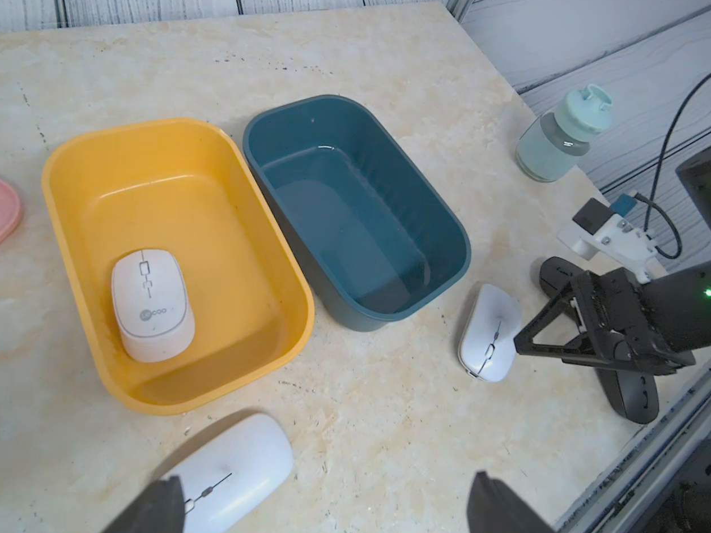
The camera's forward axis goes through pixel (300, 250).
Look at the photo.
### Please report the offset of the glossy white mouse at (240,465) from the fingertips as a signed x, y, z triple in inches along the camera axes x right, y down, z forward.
-2.2, 3.4, 7.5

